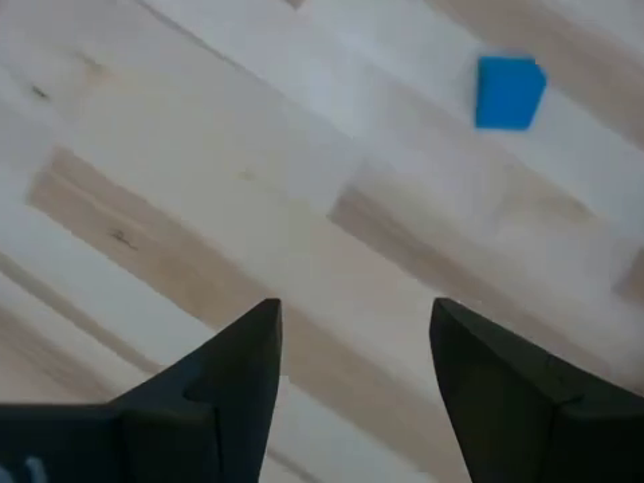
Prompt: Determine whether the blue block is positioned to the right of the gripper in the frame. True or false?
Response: true

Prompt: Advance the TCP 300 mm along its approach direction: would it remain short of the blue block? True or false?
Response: false

